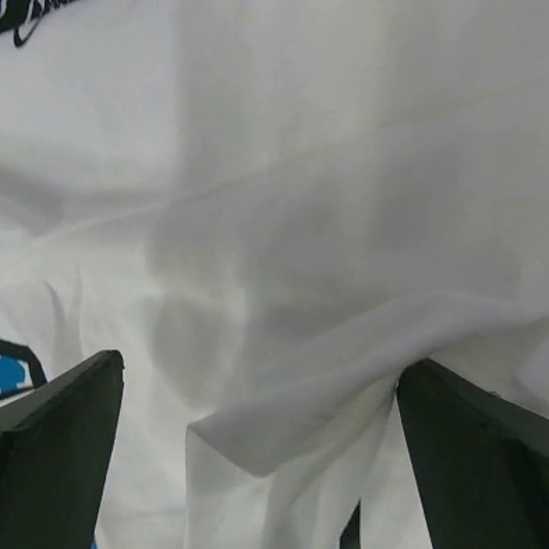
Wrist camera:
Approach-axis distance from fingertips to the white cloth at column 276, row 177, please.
5.6 centimeters

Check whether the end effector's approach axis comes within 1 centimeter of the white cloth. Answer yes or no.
no

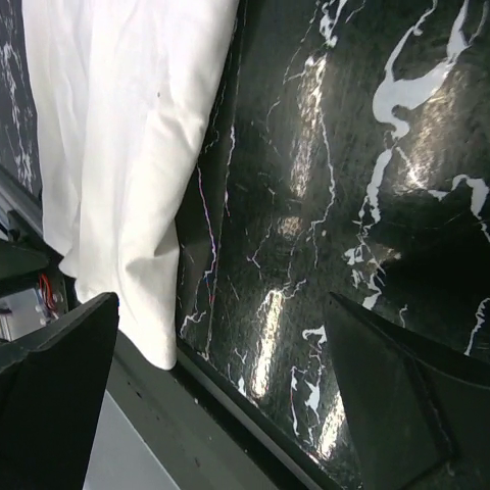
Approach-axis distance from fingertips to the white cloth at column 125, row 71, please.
13.1 centimeters

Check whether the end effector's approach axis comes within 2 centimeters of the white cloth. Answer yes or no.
no

